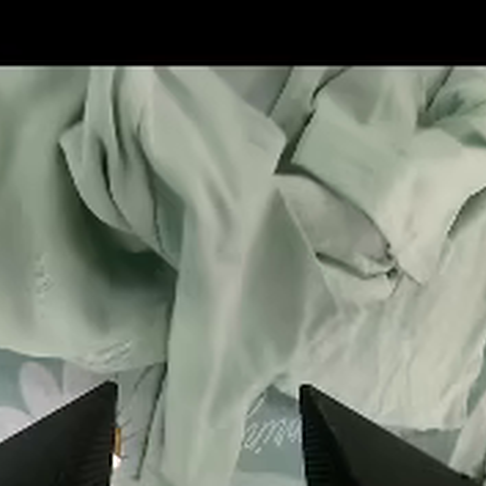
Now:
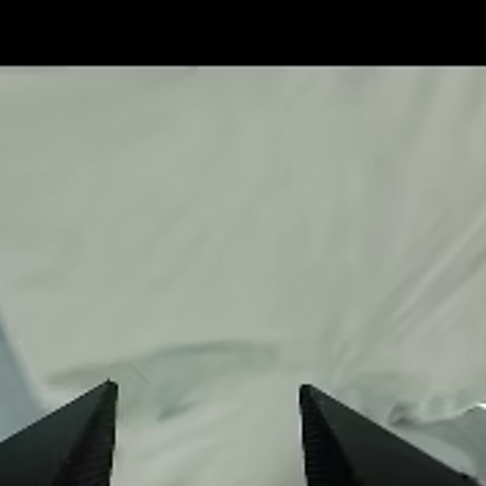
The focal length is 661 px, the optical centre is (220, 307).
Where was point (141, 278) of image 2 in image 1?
out of view
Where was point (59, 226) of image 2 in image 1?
out of view
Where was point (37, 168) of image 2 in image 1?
out of view
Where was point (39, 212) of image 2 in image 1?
out of view
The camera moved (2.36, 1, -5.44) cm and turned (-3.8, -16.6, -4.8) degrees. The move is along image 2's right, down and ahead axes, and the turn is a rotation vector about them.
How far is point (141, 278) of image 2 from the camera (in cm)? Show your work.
In image 1: out of view, so can't triangulate
Depth by eye ≈ 29.7 cm
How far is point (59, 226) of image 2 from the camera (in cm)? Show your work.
In image 1: out of view, so can't triangulate
Depth by eye ≈ 26.9 cm
